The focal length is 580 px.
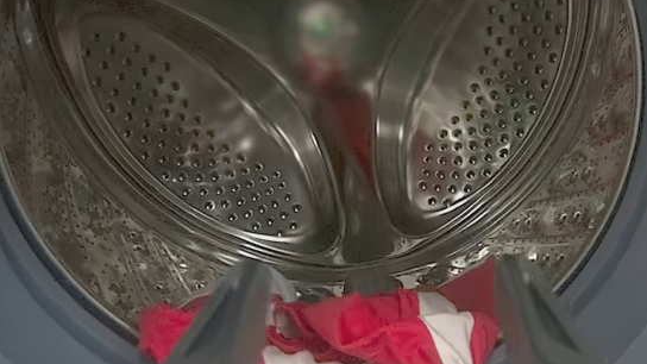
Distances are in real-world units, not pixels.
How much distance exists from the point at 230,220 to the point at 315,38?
20.6 cm

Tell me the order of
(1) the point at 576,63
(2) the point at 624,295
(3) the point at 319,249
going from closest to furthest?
(2) the point at 624,295, (1) the point at 576,63, (3) the point at 319,249

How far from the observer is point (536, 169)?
1.823ft

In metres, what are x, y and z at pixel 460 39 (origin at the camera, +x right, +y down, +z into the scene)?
(0.124, -0.126, 0.519)

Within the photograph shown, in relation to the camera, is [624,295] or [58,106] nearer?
[624,295]

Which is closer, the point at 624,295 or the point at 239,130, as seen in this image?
the point at 624,295

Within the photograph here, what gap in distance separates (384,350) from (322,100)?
299mm

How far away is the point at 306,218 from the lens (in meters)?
0.61

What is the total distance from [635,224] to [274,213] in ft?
1.35

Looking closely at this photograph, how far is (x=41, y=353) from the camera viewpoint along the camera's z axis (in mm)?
258

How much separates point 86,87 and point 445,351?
1.401ft

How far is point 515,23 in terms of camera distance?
515 mm

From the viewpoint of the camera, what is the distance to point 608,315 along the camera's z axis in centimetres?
25.3

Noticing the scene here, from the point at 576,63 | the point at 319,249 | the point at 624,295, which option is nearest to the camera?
the point at 624,295

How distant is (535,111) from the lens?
1.805 ft

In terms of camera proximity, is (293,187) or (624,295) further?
(293,187)

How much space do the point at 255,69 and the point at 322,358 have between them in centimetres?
30.3

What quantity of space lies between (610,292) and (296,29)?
37.2cm

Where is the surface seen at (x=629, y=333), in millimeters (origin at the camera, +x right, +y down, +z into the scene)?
(135, 67, 239)

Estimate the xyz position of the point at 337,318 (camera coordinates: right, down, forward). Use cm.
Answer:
(0.9, 8.4, 35.0)

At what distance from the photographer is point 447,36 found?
51.8cm

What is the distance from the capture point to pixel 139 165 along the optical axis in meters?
0.59

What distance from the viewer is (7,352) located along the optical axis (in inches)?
9.40
